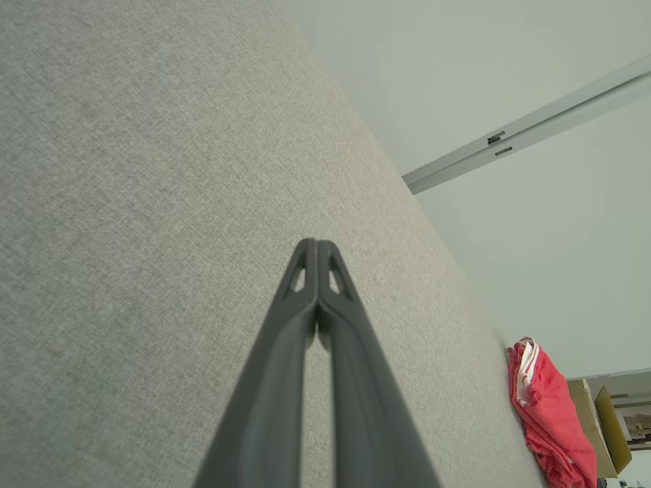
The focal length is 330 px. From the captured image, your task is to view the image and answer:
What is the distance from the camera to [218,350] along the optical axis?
0.155m

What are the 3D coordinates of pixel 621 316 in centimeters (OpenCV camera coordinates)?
(75.1, 18.4, 86.4)

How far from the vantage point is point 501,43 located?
1.804 feet

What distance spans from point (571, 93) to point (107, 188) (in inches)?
28.52

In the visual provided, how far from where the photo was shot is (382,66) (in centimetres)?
60.8

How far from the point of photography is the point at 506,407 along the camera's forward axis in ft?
1.495

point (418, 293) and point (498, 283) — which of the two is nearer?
point (418, 293)

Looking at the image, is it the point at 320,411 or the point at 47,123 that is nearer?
the point at 47,123

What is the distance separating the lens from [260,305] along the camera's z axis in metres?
0.180

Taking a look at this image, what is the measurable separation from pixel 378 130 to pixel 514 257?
46.1 cm

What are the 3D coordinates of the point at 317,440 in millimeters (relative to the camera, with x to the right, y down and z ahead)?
(-5, 109, 186)

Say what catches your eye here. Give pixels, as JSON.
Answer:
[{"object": "cardboard box", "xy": [609, 427]}]

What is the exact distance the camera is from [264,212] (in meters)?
0.202

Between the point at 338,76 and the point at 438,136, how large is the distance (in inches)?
9.22

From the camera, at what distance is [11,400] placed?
0.320ft

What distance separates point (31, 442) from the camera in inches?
3.86

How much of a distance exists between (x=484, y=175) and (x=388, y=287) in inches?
21.30

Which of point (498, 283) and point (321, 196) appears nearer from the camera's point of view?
point (321, 196)
